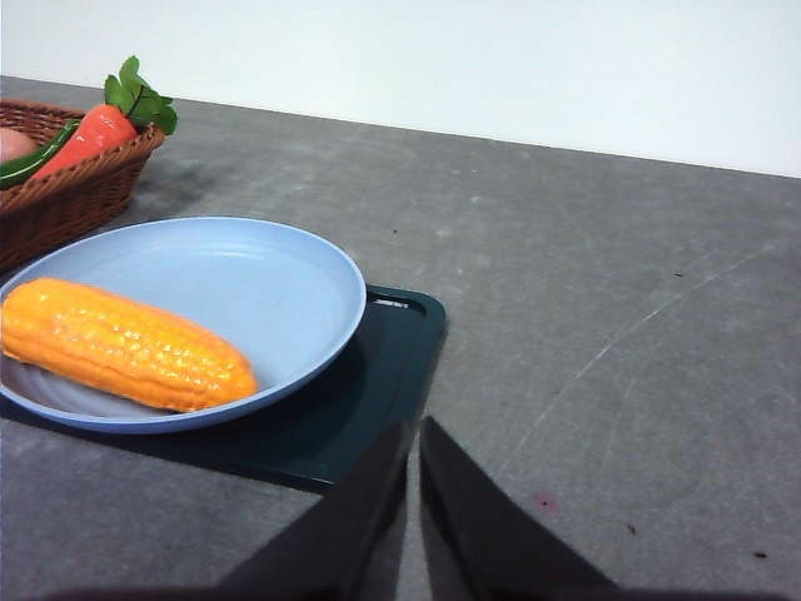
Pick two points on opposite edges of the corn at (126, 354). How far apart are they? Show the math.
True size ≈ 4.5 cm
Edges: (113, 393), (143, 304)
Size in pixels = sqrt((143 - 113)^2 + (393 - 304)^2) = 94 px
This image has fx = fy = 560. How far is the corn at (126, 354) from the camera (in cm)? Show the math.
Depth = focal length * true size / size in pixels = 560 * 4.5 / 94 = 26.8 cm
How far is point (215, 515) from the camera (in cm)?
23.5
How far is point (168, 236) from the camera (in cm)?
38.7
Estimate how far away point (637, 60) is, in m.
0.62
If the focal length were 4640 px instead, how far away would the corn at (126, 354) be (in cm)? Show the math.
Depth = focal length * true size / size in pixels = 4640 * 4.5 / 94 = 222.1 cm
